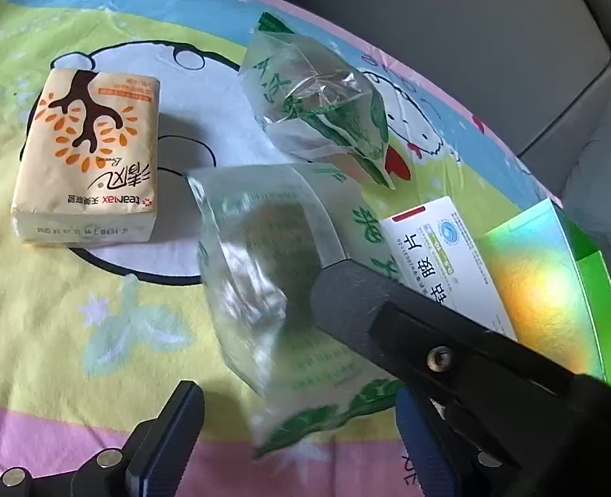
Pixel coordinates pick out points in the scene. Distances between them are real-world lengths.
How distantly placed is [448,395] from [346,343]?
29 millimetres

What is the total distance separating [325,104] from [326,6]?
0.357 m

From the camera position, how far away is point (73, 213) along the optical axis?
9.7 centimetres

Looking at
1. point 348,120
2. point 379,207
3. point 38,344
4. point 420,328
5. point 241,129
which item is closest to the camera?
point 420,328

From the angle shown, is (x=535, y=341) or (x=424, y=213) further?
(x=535, y=341)

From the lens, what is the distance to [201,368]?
11.9cm

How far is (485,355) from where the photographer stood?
0.186ft

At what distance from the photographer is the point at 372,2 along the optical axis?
390 mm

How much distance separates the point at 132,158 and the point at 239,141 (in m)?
0.070

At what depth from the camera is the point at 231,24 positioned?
24.2cm

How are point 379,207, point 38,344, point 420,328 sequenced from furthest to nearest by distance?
point 379,207 → point 38,344 → point 420,328

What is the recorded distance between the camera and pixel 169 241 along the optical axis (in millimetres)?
133

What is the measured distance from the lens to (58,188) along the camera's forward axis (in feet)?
0.314

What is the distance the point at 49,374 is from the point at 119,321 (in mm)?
32

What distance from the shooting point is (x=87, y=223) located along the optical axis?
0.104 meters

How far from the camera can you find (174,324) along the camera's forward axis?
0.395ft

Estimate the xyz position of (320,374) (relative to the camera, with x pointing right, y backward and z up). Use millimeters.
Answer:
(4, -97, -36)

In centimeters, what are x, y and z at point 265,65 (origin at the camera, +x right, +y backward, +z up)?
(-2.0, -16.6, 9.5)

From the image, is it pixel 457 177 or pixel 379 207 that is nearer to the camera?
pixel 379 207

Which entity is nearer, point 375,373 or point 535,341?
point 375,373

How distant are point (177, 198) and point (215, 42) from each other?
145 mm

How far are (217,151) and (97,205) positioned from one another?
0.247 ft

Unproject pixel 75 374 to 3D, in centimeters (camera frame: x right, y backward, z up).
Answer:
(-7.6, -9.4, -3.9)
